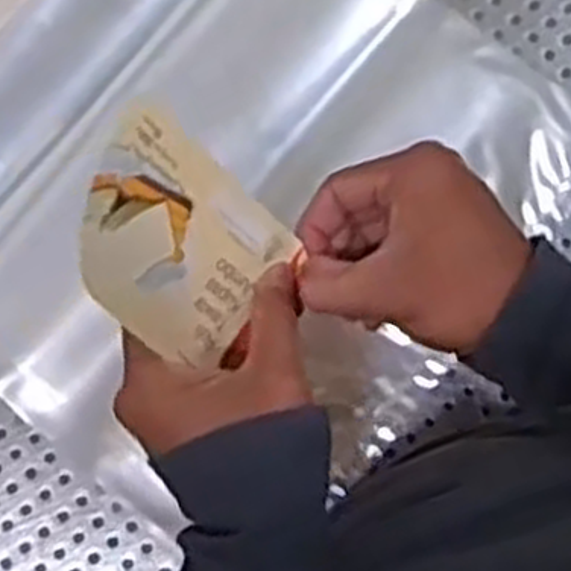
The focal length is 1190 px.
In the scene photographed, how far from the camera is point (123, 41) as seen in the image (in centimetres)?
65.9

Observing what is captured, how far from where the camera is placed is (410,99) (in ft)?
2.14

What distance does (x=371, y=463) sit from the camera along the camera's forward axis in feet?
2.03

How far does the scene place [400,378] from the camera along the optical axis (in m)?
0.62

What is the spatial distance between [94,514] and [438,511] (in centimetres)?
23.1

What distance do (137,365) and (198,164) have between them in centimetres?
8.3

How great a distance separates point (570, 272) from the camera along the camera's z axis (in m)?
0.48

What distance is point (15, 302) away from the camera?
635mm

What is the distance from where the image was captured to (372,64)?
25.80 inches

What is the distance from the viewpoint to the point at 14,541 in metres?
0.63

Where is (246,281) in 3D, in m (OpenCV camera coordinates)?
(-0.017, -0.002, 0.502)

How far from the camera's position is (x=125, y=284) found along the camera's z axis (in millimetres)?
438

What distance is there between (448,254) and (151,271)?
12.1 centimetres

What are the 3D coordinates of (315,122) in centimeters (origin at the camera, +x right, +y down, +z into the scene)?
(1.6, -9.0, 65.3)

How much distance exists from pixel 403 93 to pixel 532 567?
323 mm

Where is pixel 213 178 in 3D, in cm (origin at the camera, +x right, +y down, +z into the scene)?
(-2.9, -4.3, 47.6)

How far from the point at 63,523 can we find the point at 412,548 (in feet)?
0.81
